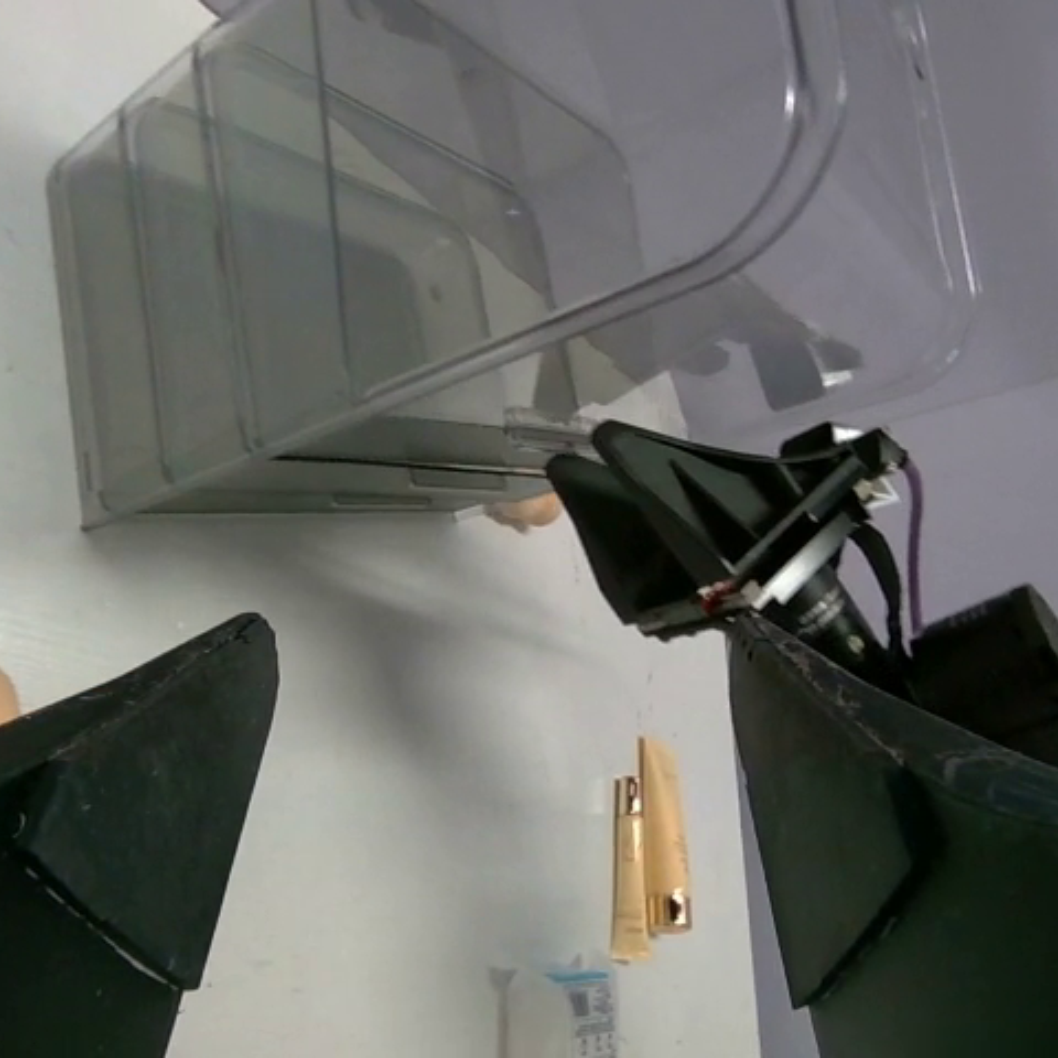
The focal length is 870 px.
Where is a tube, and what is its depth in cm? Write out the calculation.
Position in the image: (666, 849)
Opposite edges: (661, 742), (670, 934)
Size in the image = sqrt((670 - 661)**2 + (934 - 742)**2) = 192 px
True size ~ 14.4 cm
Distance from the camera = focal length * true size / size in the image = 870 * 14.4 / 192 = 65.2 cm
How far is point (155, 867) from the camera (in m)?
0.10
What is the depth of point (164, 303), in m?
0.33
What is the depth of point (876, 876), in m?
0.08
